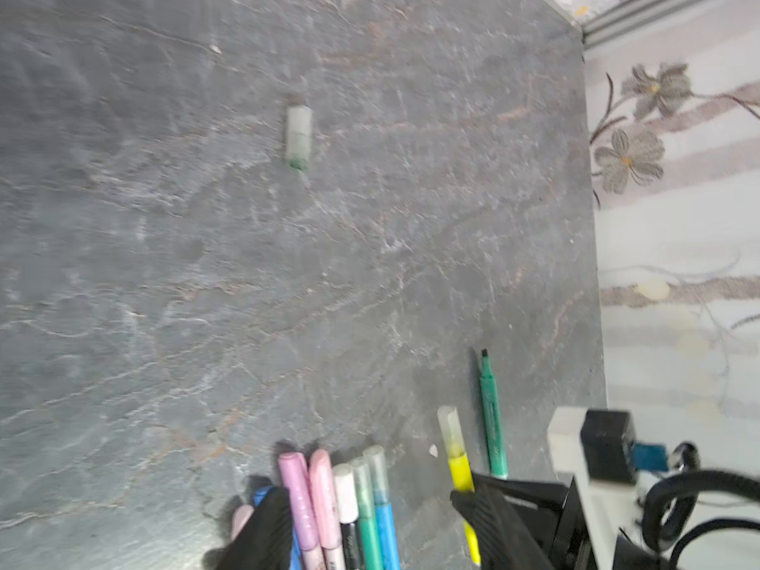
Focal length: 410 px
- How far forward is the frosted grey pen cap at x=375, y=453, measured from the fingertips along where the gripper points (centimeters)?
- About 14.9 cm.
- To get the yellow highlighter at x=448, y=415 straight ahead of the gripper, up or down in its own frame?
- The gripper should go down.
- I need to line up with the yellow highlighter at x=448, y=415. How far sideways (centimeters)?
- Just about 5.7 cm right.
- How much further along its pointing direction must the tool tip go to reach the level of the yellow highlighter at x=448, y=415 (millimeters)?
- About 202 mm.
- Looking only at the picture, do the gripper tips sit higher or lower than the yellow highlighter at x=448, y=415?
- In the picture, the gripper tips appear lower than the yellow highlighter at x=448, y=415.
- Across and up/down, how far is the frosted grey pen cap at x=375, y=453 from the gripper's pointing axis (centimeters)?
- Shift 0.5 cm left and 15.5 cm down.
